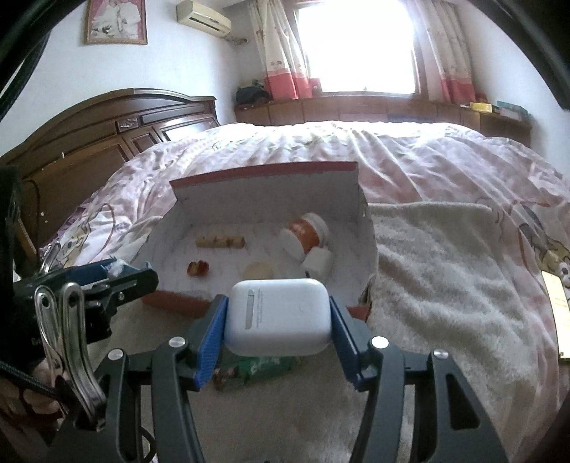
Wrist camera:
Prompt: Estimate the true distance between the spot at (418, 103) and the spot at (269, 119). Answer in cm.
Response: 164.7

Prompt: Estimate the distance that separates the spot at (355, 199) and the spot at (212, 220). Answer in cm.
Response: 21.9

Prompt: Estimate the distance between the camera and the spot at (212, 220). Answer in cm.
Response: 34.1

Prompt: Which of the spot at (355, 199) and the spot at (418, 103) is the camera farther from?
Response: spot at (418, 103)

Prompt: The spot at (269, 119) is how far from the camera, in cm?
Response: 212.7

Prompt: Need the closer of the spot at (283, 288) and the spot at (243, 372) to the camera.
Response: spot at (283, 288)

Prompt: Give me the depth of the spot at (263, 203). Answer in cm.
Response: 29.7

